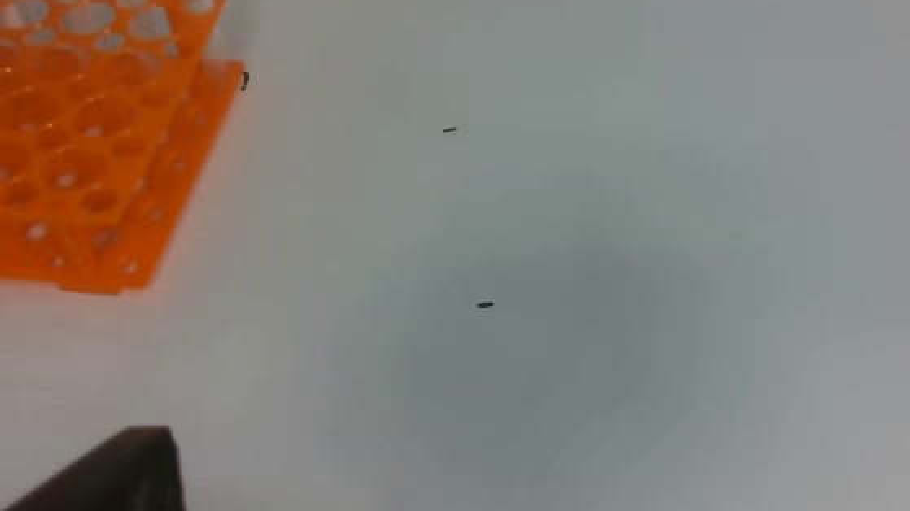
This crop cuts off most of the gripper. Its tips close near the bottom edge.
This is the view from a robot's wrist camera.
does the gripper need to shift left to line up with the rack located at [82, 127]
yes
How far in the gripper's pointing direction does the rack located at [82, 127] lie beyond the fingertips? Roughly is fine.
roughly 36 centimeters
